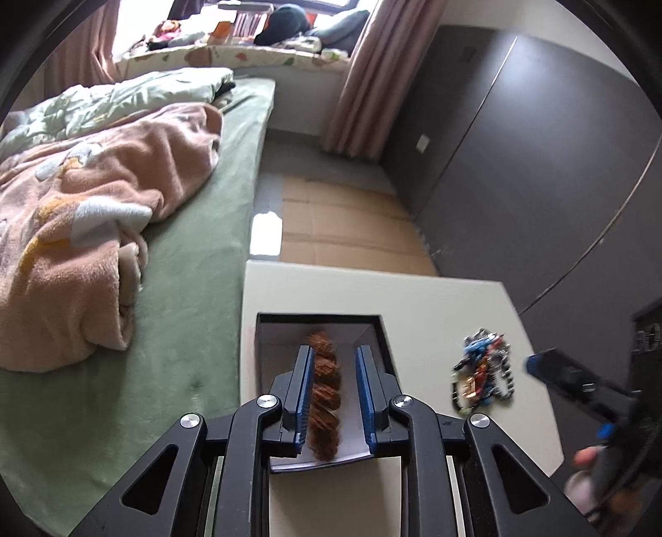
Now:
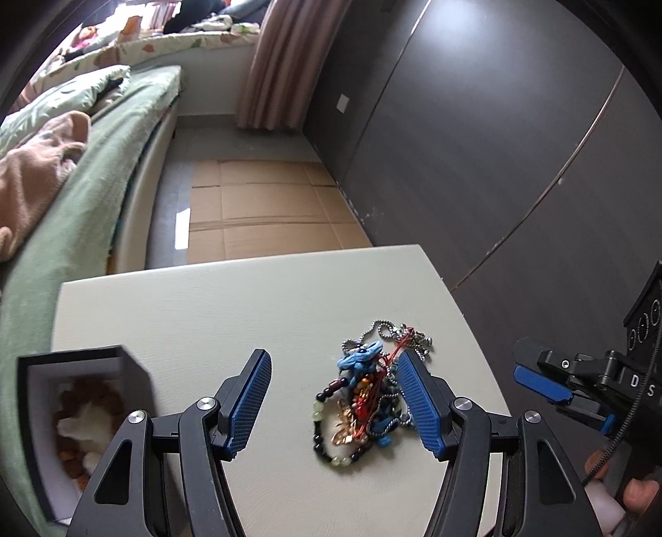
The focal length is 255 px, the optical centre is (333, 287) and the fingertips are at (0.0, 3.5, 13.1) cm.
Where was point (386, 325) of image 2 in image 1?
[484, 332]
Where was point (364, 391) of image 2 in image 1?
[483, 365]
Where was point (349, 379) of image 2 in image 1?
[474, 357]
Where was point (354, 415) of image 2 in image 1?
[475, 380]
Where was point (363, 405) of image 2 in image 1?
[482, 373]
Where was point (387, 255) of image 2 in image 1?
[469, 287]
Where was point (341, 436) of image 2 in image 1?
[467, 393]
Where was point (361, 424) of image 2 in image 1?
[479, 386]
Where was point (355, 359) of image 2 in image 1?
[480, 345]
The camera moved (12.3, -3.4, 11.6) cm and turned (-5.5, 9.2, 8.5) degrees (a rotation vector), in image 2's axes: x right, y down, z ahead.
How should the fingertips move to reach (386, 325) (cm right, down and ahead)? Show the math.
Match in image 1: (484, 332)
Lens distortion: too large to triangulate
Depth: about 24.2 cm
Right of the camera: about 5.2 cm
Down from the camera: about 3.7 cm
From the fingertips = (right, down, depth) - fingertips = (5.2, 3.7, 24.2) - (0.0, 3.5, 13.1) = (5.2, 0.2, 11.1) cm
Is that point where the fingertips would close? no
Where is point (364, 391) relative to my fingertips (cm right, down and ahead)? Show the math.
Match in image 1: (483, 365)
Lens distortion: too large to triangulate
Depth: about 17.3 cm
Right of the camera: about 2.3 cm
Down from the camera: about 7.6 cm
From the fingertips = (right, down, depth) - fingertips = (2.3, 7.6, 17.3) - (0.0, 3.5, 13.1) = (2.3, 4.1, 4.2) cm
Is that point where the fingertips would close? no
